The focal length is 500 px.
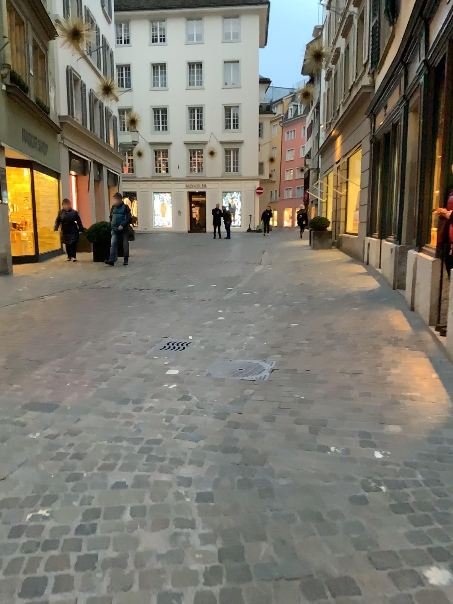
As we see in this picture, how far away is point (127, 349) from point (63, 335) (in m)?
0.85

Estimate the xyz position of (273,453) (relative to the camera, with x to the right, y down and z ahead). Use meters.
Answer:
(0.25, 0.81, 2.59)

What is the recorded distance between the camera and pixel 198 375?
3.83 meters

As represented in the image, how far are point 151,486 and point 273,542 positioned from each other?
67 cm

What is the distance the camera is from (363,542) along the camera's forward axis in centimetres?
187

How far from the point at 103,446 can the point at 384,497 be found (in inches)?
57.2

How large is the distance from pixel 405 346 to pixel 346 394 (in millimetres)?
1338

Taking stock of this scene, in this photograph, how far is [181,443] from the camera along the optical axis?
2.72 meters

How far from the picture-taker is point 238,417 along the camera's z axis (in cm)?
304

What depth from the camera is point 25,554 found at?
1.88 meters

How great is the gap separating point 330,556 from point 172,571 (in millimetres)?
568

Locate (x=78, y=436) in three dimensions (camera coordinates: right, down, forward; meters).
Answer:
(-0.83, 0.80, 2.83)

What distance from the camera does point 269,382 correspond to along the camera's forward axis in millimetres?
3641

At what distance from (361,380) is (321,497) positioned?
62.6 inches

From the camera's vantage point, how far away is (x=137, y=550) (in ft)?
6.16

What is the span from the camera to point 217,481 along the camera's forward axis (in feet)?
7.64

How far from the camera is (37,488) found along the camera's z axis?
232cm

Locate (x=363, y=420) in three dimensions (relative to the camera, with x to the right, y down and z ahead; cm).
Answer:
(81, 73, 295)
